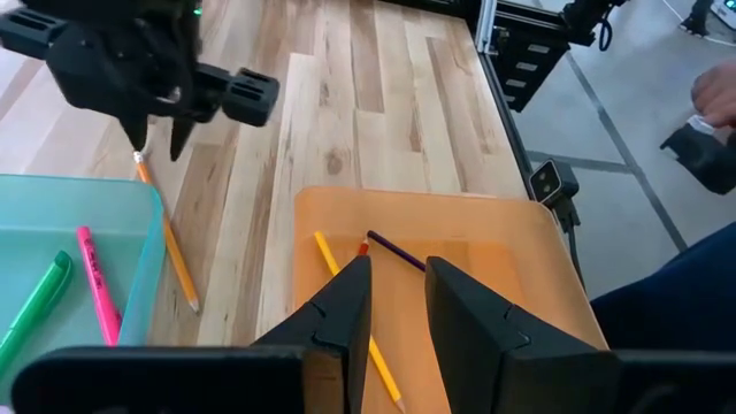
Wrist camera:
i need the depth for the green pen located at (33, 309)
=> around 27.1 cm
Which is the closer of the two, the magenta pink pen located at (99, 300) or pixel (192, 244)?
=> the magenta pink pen located at (99, 300)
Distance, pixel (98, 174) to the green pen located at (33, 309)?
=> around 13.8 cm
